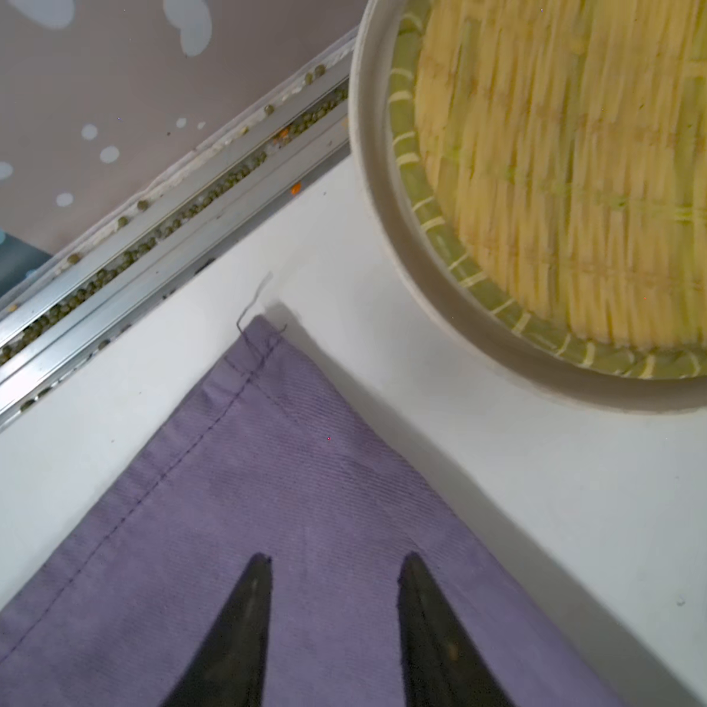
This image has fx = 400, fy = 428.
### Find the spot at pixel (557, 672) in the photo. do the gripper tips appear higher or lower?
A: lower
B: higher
B

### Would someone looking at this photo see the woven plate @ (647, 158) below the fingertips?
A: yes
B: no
B

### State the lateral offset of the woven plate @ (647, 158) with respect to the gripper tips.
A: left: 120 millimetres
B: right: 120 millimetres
B

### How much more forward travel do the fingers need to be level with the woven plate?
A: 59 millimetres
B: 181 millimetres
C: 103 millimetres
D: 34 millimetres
C

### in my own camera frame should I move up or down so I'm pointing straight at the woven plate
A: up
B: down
A

